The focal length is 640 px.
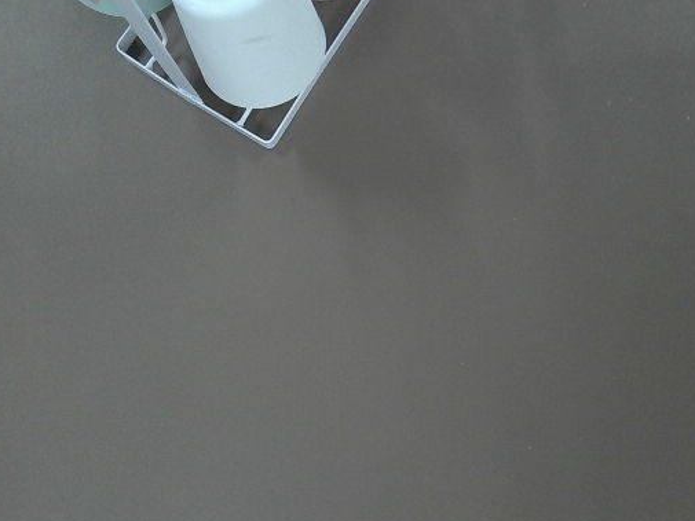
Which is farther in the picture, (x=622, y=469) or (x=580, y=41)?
(x=580, y=41)

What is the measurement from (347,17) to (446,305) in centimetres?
21.8

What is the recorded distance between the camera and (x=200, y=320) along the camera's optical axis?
1.444 feet

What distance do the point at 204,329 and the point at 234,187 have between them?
10.1cm

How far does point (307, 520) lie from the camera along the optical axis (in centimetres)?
42.6

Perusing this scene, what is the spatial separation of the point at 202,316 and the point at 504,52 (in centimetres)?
28.3

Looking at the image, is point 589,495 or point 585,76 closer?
point 589,495

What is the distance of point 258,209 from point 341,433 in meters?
0.16

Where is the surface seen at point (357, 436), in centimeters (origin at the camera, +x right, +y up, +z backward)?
(0.6, -11.8, -43.1)

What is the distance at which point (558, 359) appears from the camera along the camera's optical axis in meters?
0.43

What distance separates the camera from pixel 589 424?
430 mm

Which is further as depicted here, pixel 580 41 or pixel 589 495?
pixel 580 41

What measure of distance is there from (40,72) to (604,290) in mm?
429

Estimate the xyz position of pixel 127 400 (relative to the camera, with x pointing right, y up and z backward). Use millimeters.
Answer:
(-150, -95, -436)

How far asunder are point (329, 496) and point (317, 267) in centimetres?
15.3

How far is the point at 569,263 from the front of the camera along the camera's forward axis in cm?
44.0

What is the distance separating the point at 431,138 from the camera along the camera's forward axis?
0.45m

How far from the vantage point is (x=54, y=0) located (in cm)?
46.5

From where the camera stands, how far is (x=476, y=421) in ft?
1.41

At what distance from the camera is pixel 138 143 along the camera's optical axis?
453 mm

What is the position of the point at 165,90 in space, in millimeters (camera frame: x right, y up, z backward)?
(-131, 123, -457)
